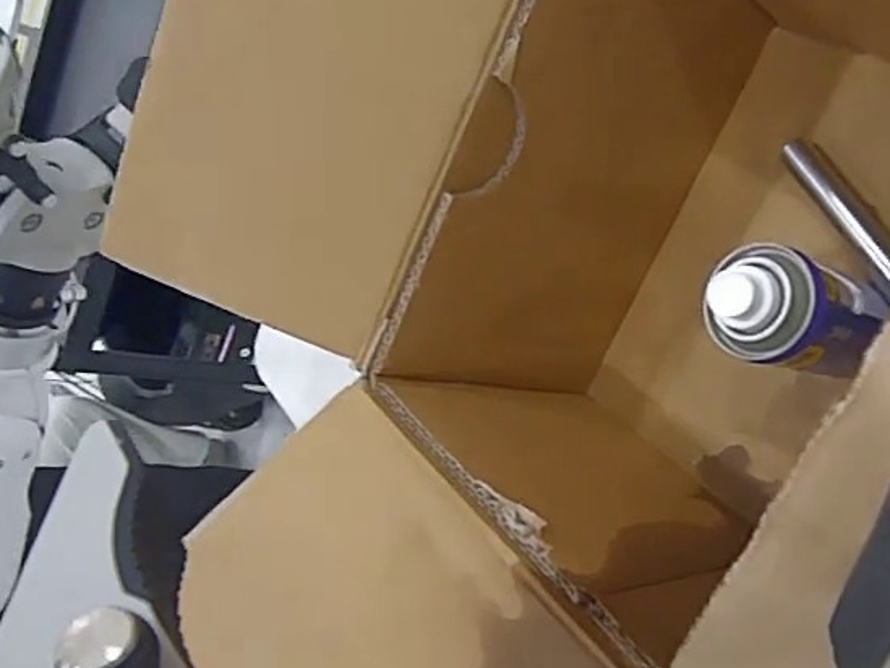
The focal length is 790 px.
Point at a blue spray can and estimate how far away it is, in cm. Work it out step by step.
Position in the image: (772, 304)
Opposite edges: (763, 362), (818, 261)
Apparent size = sqrt((818 - 763)^2 + (362 - 261)^2) = 115 px
Physical size ≈ 3.9 cm
Distance from the camera = focal length * physical size / apparent size = 790 * 3.9 / 115 = 26.8 cm
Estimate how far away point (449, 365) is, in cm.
37.4
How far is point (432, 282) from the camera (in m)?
0.34
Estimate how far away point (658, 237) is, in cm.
42.7
